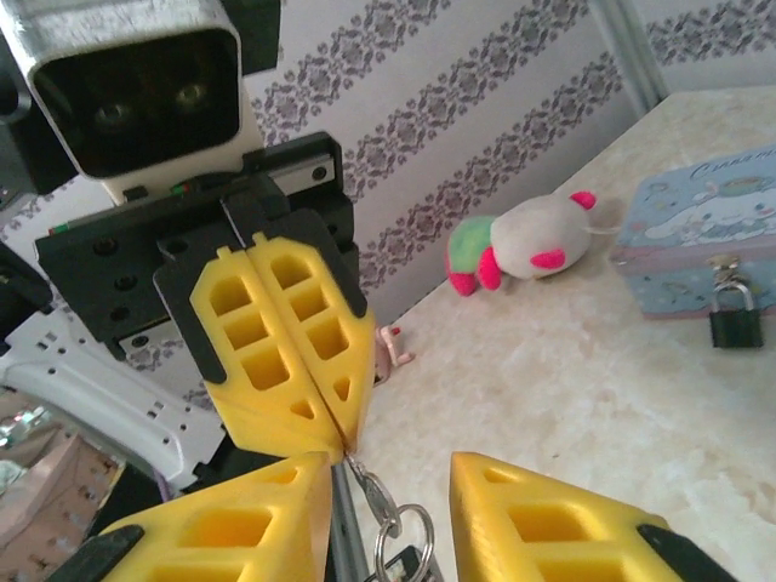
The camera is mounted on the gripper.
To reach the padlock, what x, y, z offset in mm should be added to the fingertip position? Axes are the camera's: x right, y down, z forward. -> (263, -11, 264)
